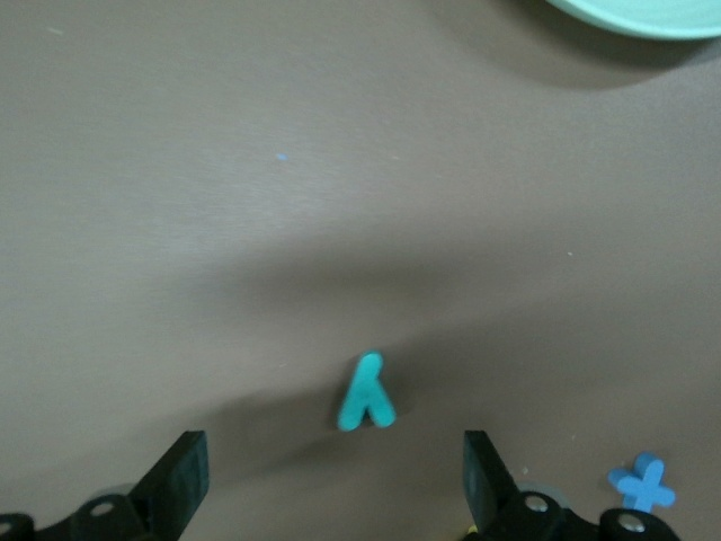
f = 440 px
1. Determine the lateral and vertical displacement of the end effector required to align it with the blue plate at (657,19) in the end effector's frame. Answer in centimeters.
13.4 cm to the right, 16.8 cm up
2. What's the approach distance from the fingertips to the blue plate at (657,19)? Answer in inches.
1.4 in
